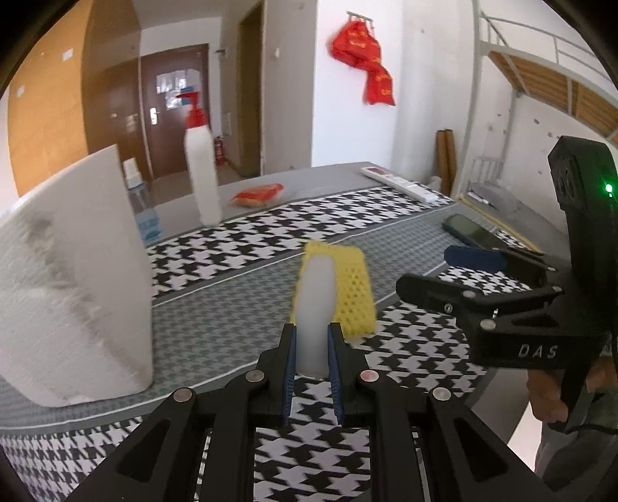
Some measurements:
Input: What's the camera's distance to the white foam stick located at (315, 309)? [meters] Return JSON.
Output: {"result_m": 0.126}
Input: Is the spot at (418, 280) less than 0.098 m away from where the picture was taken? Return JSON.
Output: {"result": false}
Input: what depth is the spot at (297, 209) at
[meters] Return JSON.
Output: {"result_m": 0.366}
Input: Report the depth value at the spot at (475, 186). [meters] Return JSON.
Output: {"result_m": 1.240}
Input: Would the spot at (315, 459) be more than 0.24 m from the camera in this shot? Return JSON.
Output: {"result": false}
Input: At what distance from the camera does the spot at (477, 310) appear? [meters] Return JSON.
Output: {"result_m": 0.090}
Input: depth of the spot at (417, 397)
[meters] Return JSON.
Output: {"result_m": 0.070}
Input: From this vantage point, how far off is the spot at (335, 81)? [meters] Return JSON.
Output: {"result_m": 1.062}
